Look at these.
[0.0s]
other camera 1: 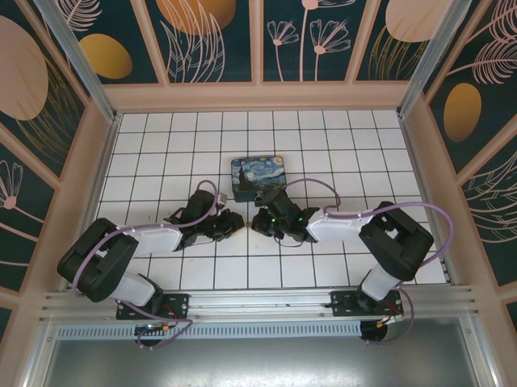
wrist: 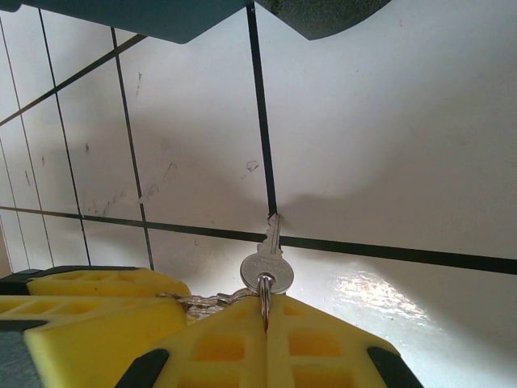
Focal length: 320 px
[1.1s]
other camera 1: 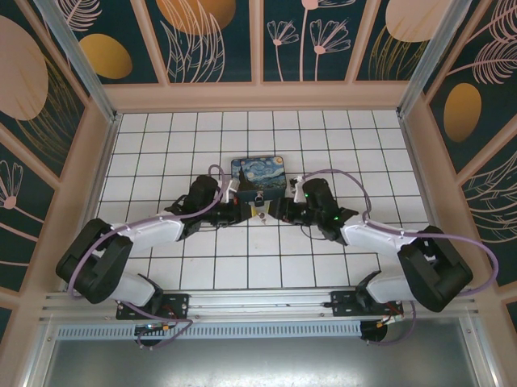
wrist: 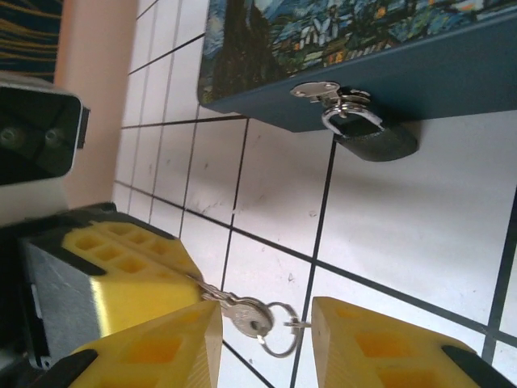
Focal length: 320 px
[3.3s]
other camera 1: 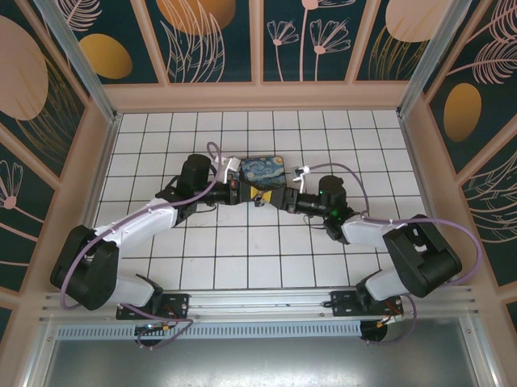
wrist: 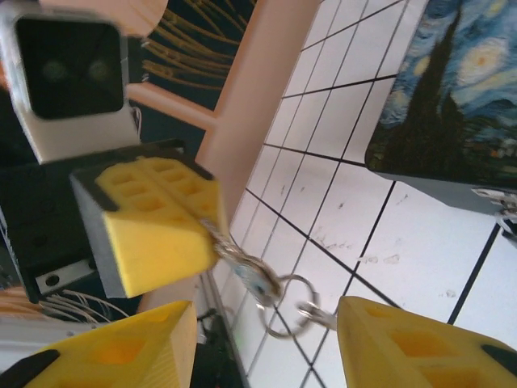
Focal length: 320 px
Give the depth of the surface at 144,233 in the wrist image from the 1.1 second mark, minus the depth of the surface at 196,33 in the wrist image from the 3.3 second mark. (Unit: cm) -49.9 centimetres
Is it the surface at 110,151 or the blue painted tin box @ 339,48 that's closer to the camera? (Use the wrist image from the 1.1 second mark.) the blue painted tin box @ 339,48
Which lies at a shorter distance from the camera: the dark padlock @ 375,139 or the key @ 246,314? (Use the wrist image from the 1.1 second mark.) the key
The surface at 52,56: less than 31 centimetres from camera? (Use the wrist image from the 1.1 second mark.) no
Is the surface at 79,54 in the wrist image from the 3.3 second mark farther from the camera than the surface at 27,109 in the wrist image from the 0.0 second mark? no
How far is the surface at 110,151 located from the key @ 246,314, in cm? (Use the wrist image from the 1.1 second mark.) 60.7 centimetres
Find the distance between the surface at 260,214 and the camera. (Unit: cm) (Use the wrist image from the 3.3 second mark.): 55.1 centimetres
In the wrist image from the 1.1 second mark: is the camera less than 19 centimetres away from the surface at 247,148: no
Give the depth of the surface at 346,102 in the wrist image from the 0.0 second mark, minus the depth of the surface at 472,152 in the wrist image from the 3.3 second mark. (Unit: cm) -3.9 centimetres
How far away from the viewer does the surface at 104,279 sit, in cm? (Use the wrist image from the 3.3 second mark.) 13.7 centimetres
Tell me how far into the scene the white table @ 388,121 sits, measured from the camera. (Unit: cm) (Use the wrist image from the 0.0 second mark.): 9.2 centimetres
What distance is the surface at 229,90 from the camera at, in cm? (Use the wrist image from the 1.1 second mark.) 16.0 centimetres
